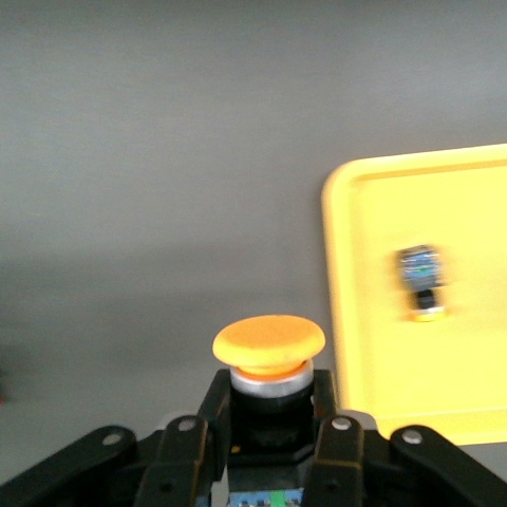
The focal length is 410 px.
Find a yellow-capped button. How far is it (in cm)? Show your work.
Pixel: (264, 345)
Endpoints: (212, 345), (323, 345)
Apparent size = 323 − 212 = 111 px
Physical size ≈ 3.8 cm
Depth = focal length × physical size / apparent size = 410 × 3.8 / 111 = 14.0 cm
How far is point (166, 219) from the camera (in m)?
0.434
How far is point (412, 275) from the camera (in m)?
0.402
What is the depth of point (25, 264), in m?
0.453
